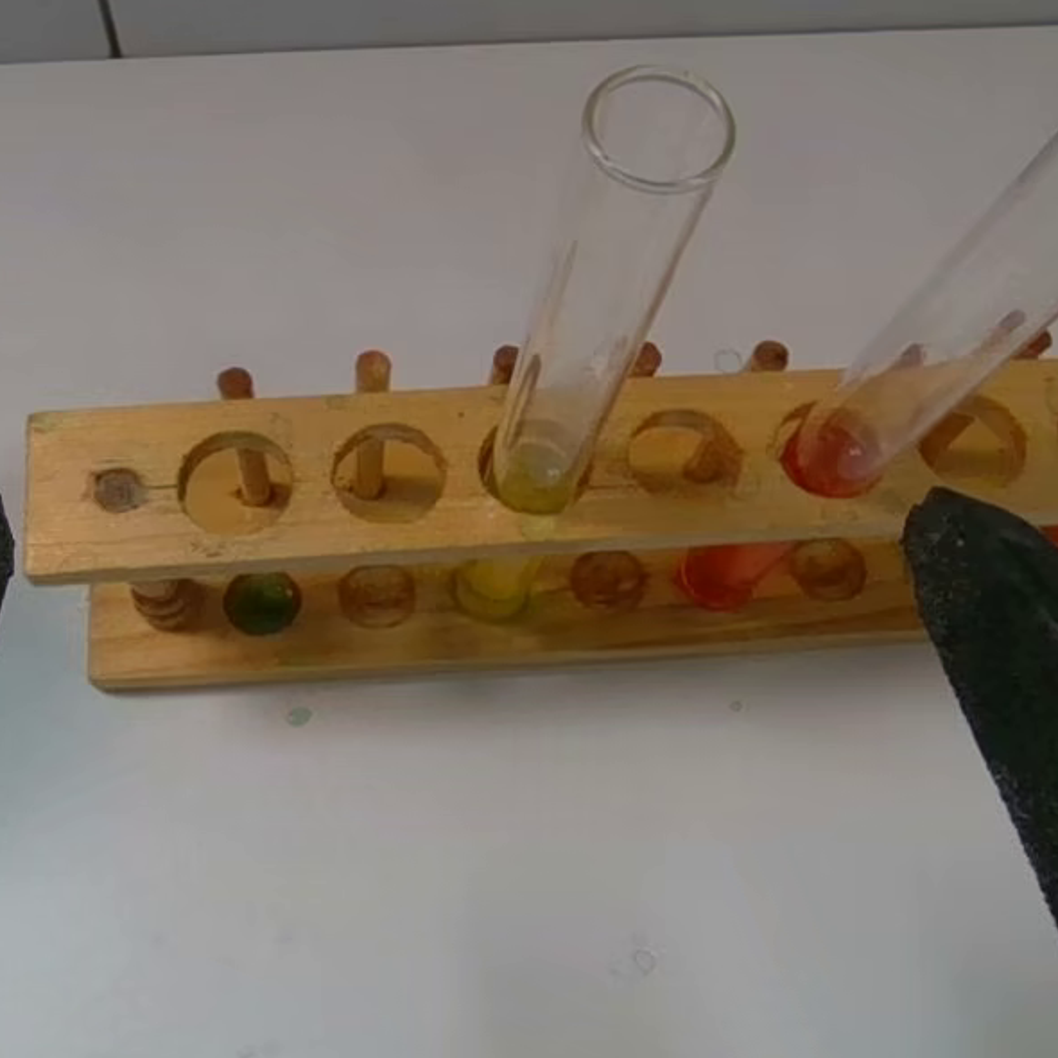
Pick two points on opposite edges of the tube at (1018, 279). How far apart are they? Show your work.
True size ≈ 1.8 cm
Edge pixels: (972, 228), (1054, 320)
Apparent size = sqrt((1054 - 972)^2 + (320 - 228)^2) = 123 px
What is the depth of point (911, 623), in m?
0.30
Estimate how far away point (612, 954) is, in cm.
28.1
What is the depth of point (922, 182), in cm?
37.5
